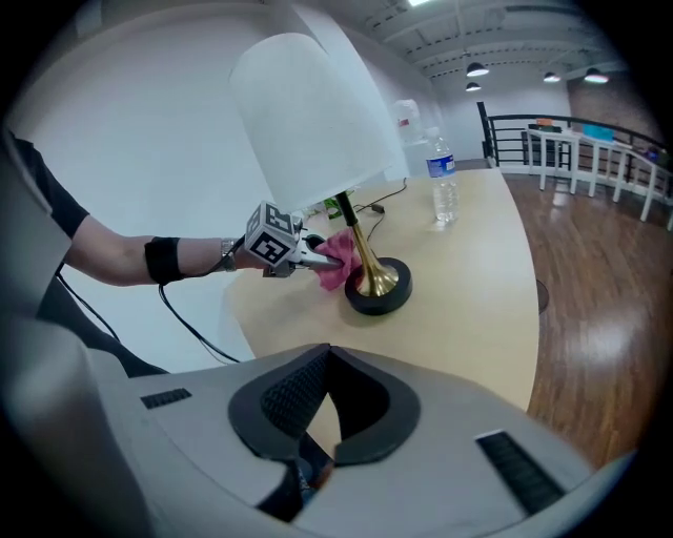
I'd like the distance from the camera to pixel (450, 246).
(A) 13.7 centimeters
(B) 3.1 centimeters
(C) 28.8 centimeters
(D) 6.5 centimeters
(C)
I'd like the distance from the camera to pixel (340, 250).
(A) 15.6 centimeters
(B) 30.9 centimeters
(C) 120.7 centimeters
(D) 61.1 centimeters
(B)
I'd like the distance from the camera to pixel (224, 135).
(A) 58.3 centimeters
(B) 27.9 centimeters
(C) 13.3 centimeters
(A)
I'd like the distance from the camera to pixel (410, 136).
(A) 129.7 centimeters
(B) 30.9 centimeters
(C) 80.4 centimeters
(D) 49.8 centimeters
(A)
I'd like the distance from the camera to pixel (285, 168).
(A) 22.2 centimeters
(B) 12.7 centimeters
(B)
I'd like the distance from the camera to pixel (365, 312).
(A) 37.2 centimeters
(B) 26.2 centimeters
(B)
